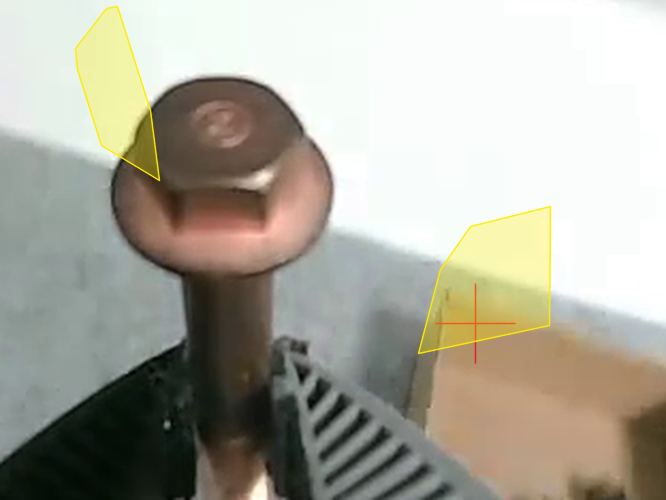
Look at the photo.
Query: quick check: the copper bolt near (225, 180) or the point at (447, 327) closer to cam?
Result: the copper bolt near (225, 180)
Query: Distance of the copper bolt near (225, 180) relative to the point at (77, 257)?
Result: 48.9 cm
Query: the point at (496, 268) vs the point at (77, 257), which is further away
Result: the point at (496, 268)
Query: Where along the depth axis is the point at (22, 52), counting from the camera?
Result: 59.7 cm
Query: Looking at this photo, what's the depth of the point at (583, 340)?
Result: 53.9 cm
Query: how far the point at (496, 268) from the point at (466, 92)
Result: 13.2 cm
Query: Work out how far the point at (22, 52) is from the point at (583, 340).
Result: 38.0 cm
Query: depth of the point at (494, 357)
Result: 55.8 cm
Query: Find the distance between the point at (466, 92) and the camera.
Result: 57.8 cm
